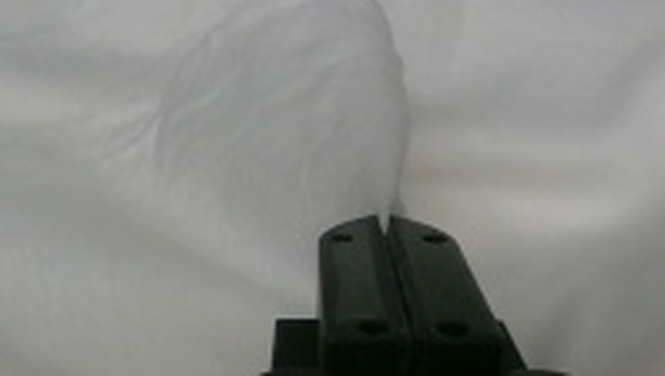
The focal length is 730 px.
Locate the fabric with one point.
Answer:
[303, 99]

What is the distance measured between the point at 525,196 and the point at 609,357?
5.0 centimetres

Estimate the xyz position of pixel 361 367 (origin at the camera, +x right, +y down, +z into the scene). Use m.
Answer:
(0.003, 0.020, 0.080)

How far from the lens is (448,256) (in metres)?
0.104

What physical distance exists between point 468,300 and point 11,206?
0.165 m

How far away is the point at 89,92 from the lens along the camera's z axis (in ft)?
0.780

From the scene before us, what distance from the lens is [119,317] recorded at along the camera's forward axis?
19.1cm

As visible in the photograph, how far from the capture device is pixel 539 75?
233 mm

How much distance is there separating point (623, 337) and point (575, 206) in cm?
3.9

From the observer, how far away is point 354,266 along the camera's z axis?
10.0 cm

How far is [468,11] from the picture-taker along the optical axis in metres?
0.252

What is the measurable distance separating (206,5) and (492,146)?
113 millimetres

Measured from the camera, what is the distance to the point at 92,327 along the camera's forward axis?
190mm

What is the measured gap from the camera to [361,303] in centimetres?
8.8

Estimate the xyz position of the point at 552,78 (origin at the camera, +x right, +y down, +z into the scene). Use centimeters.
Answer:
(6.8, -3.3, 23.2)
